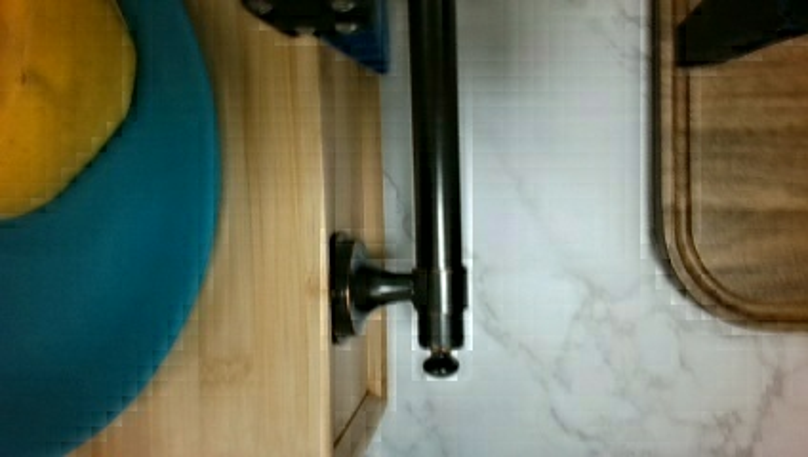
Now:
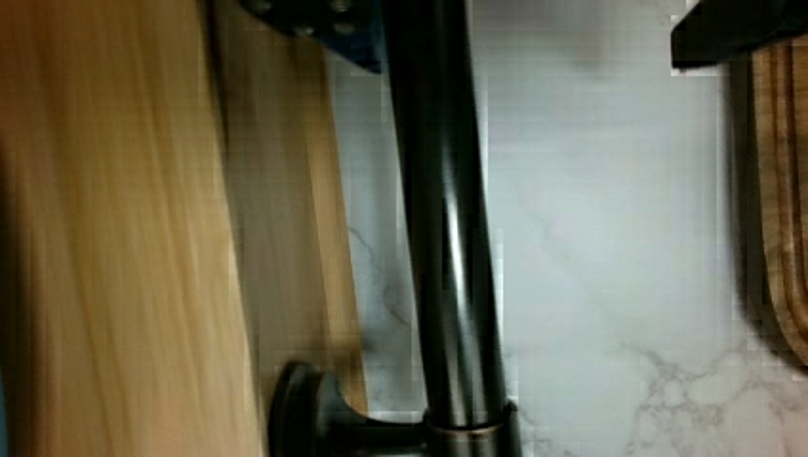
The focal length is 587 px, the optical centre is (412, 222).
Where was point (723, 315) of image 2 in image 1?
[639, 256]
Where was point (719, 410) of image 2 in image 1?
[633, 325]
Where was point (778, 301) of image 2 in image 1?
[670, 243]
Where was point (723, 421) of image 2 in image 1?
[635, 334]
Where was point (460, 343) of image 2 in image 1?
[437, 223]
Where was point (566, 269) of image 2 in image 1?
[531, 214]
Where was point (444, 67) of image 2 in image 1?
[442, 62]
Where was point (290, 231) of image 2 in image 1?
[345, 158]
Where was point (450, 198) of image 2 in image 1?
[438, 133]
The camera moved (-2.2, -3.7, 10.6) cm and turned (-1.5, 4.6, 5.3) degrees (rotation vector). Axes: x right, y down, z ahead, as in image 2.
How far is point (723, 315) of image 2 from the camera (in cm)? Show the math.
Match in image 1: (639, 256)
Lens distortion: small
Without the rotation = (639, 256) rotated by (1.5, -4.6, -5.3) degrees = (588, 222)
Shift in x = 588 - 723 = -135 px
Pixels from centre = 588 - 412 = 176 px
Depth = (focal length * move right - pixels from centre * move ahead) / shift = (587 * (-2.2) - 176 * 10.6) / (-135) = (-1291.4 - 1865.6) / (-135) = -3157 / (-135) = 23.4 cm
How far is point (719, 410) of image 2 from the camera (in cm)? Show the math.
Match in image 1: (633, 325)
Lens distortion: small
Without the rotation = (633, 325) rotated by (1.5, -4.6, -5.3) degrees = (588, 289)
Shift in x = 588 - 719 = -131 px
Pixels from centre = 588 - 412 = 176 px
Depth = (focal length * move right - pixels from centre * move ahead) / shift = (587 * (-2.2) - 176 * 10.6) / (-131) = (-1291.4 - 1865.6) / (-131) = -3157 / (-131) = 24.1 cm
